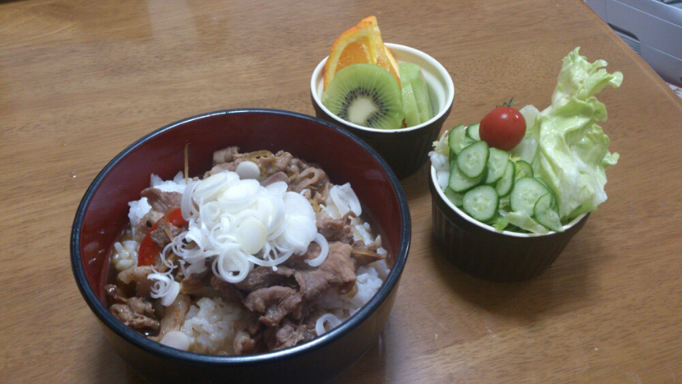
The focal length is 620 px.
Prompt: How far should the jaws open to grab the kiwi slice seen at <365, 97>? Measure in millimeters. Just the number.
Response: 46

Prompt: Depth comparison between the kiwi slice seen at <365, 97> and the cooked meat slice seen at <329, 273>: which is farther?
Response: kiwi slice

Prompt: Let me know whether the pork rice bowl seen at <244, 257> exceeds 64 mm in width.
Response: Yes

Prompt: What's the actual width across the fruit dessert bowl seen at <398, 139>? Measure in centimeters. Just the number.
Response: 8.0

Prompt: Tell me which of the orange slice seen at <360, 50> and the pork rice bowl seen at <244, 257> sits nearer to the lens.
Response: pork rice bowl

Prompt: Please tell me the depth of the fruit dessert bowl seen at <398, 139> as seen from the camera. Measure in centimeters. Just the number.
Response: 35.6

